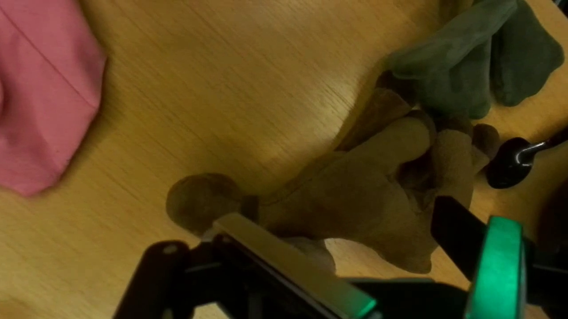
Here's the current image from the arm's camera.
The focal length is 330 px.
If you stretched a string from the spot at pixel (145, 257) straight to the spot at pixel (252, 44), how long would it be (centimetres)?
Roughly 16.9 centimetres.
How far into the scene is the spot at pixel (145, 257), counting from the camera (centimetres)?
Roughly 9.7 centimetres.
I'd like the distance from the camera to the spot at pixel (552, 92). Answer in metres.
Roughly 0.268 metres.
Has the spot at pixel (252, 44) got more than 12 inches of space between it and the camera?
No.
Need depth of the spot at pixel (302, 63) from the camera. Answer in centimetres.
Roughly 23.1 centimetres.
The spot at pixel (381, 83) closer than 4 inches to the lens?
No.
